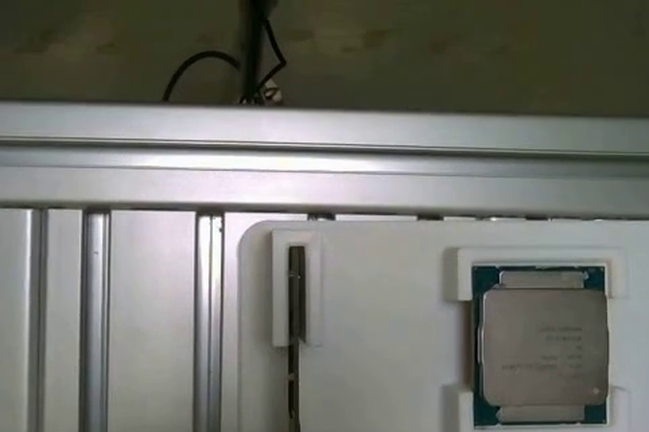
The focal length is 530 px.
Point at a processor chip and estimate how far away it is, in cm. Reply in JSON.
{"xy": [541, 318], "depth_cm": 17.2}
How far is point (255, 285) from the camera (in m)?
0.185
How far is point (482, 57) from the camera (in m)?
1.087
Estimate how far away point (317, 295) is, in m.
0.161
